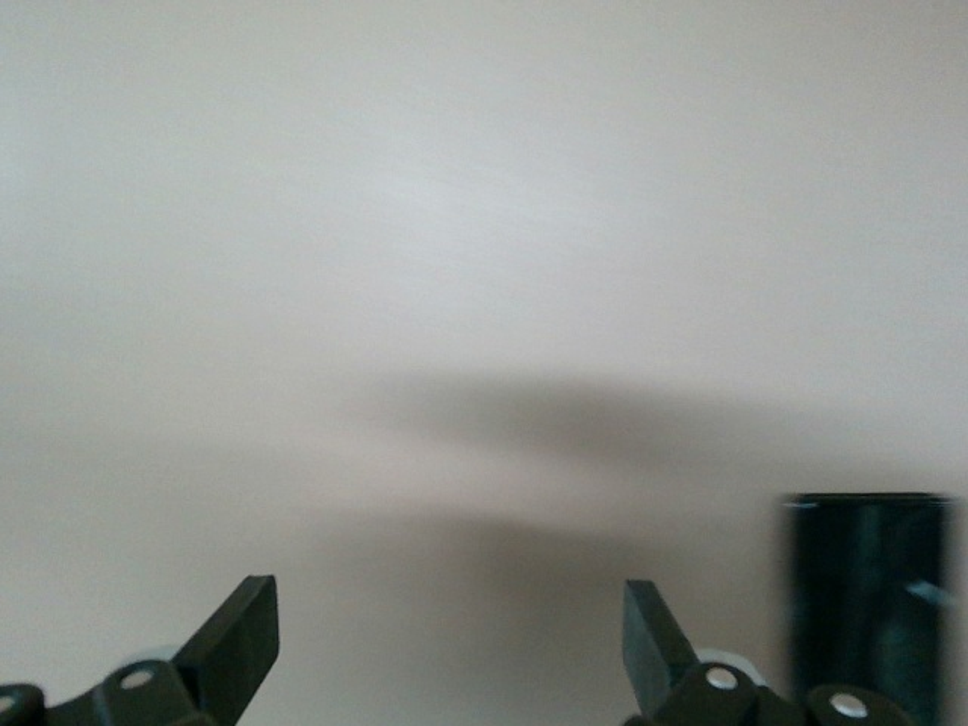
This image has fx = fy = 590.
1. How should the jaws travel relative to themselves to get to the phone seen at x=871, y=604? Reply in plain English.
Move 18.7 cm to the right, 5.5 cm down and 10.0 cm forward.
